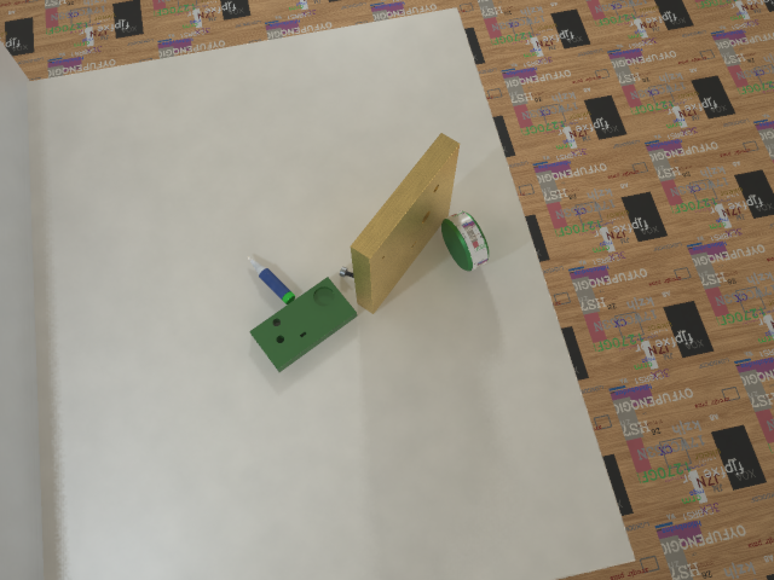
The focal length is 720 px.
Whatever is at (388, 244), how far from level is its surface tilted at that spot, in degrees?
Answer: about 89°
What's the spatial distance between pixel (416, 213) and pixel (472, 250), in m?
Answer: about 0.117 m
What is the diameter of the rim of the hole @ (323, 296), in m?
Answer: about 0.031 m
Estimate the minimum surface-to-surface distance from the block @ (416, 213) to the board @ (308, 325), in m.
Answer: about 0.012 m
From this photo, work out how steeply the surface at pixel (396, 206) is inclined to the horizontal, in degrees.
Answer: about 0°
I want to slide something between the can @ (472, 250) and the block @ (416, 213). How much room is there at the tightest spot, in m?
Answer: about 0.008 m
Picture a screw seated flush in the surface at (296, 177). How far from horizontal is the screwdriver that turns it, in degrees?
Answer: about 90°
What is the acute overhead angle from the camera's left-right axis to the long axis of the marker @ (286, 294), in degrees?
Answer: about 46°
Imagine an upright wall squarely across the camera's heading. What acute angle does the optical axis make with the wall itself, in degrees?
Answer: about 22°
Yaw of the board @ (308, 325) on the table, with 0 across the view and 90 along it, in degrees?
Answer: about 38°
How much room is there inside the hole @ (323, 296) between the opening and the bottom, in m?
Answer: about 0.007 m
